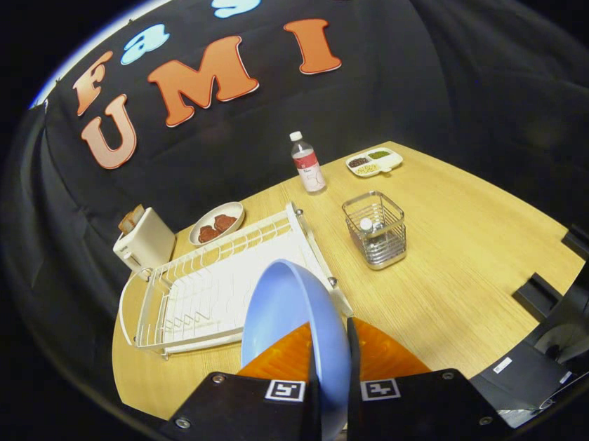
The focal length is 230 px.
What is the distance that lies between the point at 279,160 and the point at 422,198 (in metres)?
0.527

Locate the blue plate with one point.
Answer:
(290, 315)

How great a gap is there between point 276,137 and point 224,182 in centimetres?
26.7

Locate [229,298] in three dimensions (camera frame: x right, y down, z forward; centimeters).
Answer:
(-12.9, 16.8, 40.6)

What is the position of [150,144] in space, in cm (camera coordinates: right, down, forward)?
(-54.3, -31.6, 68.1)

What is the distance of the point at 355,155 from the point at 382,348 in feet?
2.367

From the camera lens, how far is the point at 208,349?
314 millimetres

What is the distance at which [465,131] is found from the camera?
0.690 m

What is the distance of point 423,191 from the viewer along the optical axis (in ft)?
1.529

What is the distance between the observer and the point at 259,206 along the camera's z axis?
70.8 cm

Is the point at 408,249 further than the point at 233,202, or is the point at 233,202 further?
the point at 233,202

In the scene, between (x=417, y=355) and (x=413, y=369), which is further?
(x=417, y=355)

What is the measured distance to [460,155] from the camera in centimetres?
78.4

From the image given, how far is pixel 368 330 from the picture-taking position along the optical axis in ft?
0.359

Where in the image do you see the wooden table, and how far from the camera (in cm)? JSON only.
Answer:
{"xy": [472, 260], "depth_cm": 26.0}

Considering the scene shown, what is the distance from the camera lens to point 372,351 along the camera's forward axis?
87 millimetres

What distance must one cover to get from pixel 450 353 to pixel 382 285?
0.503 feet

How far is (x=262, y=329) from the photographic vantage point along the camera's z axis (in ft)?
0.733

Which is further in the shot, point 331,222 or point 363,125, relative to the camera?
point 363,125
